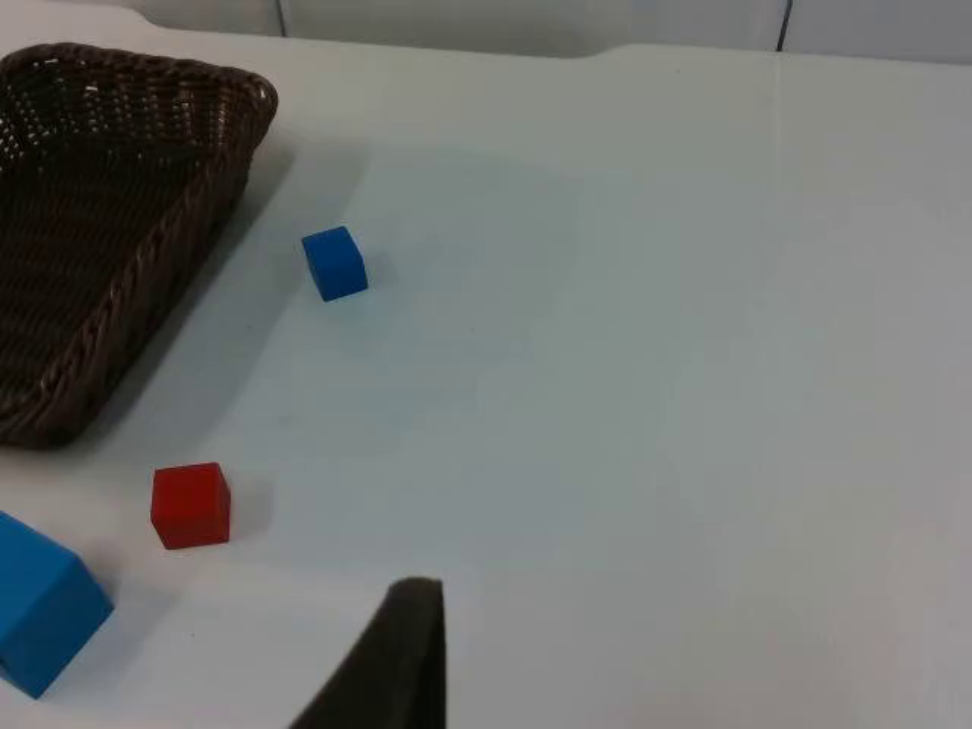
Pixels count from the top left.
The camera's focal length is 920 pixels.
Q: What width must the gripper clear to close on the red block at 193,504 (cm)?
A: 3.5 centimeters
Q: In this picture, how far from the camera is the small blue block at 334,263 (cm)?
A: 53.2 centimeters
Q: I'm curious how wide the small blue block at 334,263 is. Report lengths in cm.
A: 3.0 centimeters
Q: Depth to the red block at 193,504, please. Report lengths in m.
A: 0.425 meters
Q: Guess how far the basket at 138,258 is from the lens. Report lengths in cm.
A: 48.9 centimeters
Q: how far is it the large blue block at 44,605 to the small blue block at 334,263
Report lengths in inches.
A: 9.5 inches
